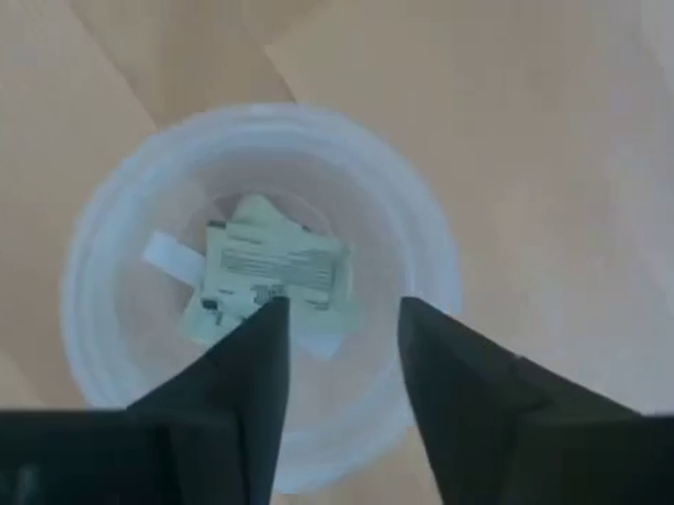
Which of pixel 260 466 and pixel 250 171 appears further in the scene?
pixel 250 171

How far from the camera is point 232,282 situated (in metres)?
0.16

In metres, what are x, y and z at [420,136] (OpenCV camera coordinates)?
(0.032, -0.046, 0.184)

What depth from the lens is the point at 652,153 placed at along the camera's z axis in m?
0.21

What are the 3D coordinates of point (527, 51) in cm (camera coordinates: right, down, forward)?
(7.7, -8.2, 19.3)

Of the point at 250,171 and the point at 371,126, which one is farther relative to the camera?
the point at 371,126

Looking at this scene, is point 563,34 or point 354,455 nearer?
point 354,455

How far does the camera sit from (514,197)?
0.648 ft

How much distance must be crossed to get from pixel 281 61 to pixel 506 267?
0.12 meters

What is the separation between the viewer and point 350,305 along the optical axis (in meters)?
0.17

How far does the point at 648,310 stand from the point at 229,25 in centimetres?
21.8

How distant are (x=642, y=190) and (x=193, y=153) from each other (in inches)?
7.80

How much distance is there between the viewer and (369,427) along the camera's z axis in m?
0.14

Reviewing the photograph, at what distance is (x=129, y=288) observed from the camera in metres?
0.16

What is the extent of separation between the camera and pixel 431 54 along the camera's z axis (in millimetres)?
182

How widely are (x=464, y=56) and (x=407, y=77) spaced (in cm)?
2.5

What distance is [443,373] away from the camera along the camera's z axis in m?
0.08

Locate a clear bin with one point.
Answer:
(106, 253)
